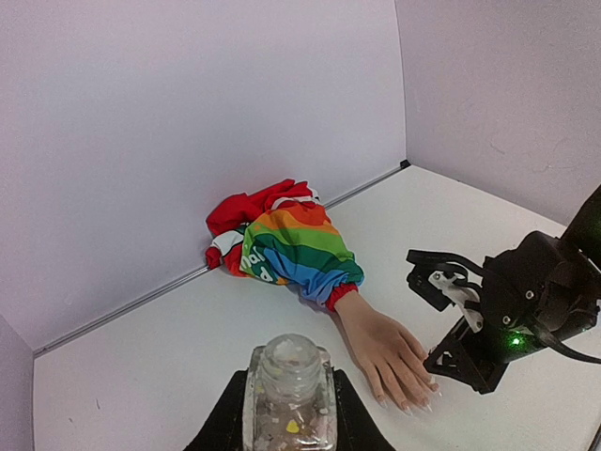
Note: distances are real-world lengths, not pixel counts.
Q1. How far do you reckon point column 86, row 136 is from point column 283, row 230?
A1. I get 39.7 centimetres.

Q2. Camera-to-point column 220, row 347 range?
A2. 48.2 centimetres, roughly.

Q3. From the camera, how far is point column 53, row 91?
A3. The depth is 40.1 centimetres.

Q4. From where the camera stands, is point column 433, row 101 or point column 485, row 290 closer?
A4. That would be point column 485, row 290.

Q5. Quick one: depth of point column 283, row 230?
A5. About 58.5 centimetres.

